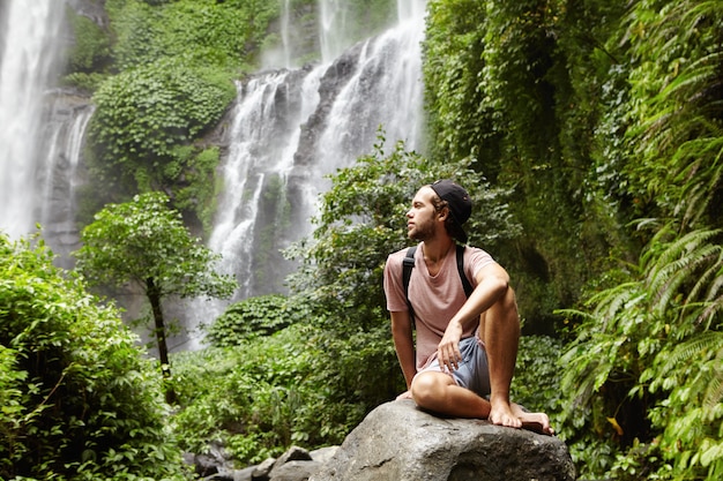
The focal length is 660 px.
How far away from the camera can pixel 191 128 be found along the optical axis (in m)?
22.9

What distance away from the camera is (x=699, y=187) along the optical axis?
17.0ft

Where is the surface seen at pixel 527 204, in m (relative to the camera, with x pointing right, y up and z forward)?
(2.31, 0.50, 9.26)

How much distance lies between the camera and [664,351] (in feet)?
16.4

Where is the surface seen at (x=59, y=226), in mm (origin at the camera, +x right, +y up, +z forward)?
(-10088, 463, 22156)

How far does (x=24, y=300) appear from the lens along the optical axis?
16.7ft

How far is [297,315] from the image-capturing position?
13297mm

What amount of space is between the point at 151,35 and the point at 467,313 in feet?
84.4

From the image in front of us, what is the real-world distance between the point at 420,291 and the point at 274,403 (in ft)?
20.5

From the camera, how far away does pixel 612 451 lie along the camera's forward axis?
19.8 feet

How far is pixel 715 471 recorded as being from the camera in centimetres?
400

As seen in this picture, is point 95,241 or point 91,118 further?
point 91,118

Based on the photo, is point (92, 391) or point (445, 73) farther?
point (445, 73)

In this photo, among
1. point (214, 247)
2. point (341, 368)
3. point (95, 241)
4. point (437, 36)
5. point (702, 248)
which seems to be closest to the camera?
point (702, 248)

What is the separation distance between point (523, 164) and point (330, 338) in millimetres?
3653

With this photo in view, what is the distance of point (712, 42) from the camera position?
17.6 feet

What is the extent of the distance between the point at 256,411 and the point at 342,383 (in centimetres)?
184

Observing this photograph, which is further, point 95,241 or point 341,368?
point 95,241

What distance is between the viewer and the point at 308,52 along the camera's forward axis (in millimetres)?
25875

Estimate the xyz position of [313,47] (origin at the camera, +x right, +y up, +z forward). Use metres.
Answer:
(-1.87, 7.52, 25.88)

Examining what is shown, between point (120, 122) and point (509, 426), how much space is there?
72.3ft

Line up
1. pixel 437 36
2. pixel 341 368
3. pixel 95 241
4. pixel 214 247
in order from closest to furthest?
pixel 341 368, pixel 95 241, pixel 437 36, pixel 214 247

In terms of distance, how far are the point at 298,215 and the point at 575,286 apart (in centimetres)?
1175
